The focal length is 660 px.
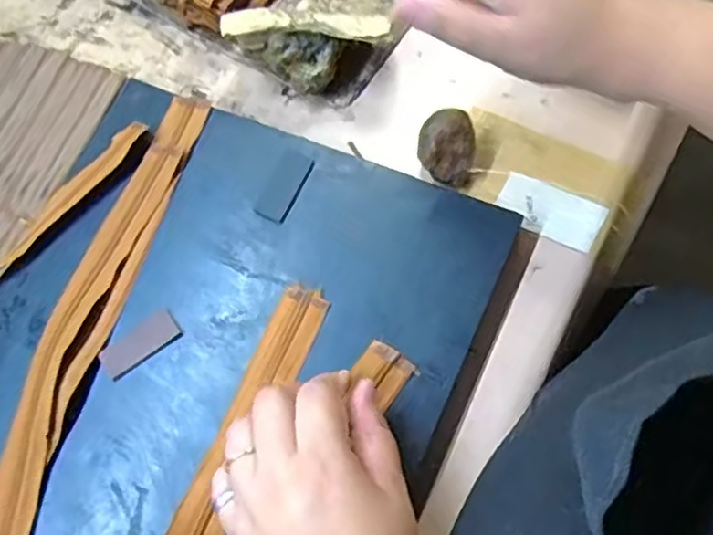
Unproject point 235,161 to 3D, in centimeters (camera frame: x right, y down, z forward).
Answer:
(-8.2, -7.2, 44.2)

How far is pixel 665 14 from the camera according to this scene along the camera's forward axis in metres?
0.33

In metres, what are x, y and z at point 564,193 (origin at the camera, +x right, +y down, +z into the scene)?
(0.139, -0.050, 0.437)

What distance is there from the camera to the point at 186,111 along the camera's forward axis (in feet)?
1.50

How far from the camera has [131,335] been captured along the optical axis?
407 mm

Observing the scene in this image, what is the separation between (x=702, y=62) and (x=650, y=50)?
2.6 cm

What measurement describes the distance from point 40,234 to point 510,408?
12.71 inches

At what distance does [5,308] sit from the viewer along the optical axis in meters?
0.42

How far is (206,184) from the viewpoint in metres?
0.44

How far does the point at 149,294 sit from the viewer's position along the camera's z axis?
1.358 feet

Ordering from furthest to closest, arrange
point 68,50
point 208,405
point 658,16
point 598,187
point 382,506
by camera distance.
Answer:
point 68,50 > point 598,187 > point 208,405 > point 658,16 > point 382,506

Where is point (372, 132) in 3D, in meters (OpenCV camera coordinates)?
(0.011, -0.098, 0.476)

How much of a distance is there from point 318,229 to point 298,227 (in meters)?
0.01

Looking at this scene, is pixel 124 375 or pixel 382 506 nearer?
pixel 382 506

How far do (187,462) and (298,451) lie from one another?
4.28 inches

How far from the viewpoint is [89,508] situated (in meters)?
0.38

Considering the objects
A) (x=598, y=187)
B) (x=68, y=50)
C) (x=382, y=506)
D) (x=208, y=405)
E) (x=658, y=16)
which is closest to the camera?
(x=382, y=506)

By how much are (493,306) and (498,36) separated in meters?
0.17

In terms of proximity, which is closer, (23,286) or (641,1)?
(641,1)

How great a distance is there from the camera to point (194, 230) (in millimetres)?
426

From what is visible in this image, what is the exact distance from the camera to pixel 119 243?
16.56 inches
